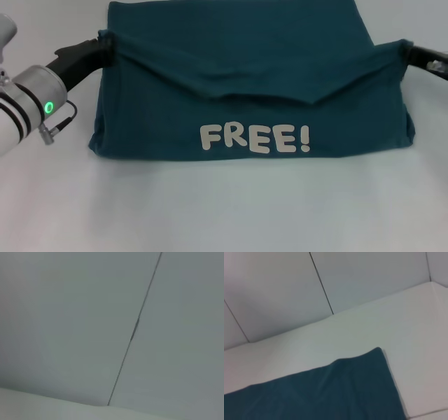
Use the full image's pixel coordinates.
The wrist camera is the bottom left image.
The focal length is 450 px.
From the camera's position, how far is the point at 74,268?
842 millimetres

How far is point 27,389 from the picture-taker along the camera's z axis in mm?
860

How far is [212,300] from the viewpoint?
38.57 inches

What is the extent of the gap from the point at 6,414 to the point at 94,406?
241 mm

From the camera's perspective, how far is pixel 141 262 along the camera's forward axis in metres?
0.892

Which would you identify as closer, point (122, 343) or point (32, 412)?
point (32, 412)

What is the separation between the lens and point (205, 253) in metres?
0.943

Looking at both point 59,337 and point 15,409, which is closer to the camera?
point 15,409

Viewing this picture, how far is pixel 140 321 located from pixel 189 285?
12.9 centimetres

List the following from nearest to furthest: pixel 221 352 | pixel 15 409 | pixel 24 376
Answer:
pixel 15 409 < pixel 24 376 < pixel 221 352

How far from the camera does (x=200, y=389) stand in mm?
1023

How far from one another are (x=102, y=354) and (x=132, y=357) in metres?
0.067

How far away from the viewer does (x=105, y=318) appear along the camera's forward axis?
2.929ft

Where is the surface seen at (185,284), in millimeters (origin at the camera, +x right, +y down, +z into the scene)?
(150, -105, 944)

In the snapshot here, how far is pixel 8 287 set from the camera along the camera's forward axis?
0.803 metres

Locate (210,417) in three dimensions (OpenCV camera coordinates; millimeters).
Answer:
(227, 189, 1053)

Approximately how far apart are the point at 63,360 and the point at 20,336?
10.1 centimetres

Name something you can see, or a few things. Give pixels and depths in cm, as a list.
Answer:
- paneled wall (73, 285): 85.0 cm
